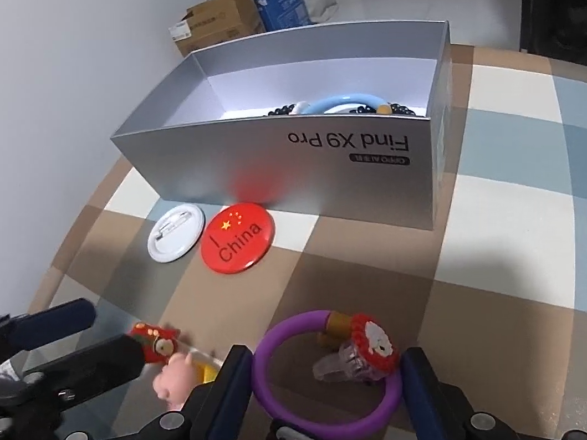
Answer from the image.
- 10 cm of clearance, enough for the red badge?
- Yes.
- What is the distance between the camera and the red badge? Use centimetres.
- It's 17.2 cm away.
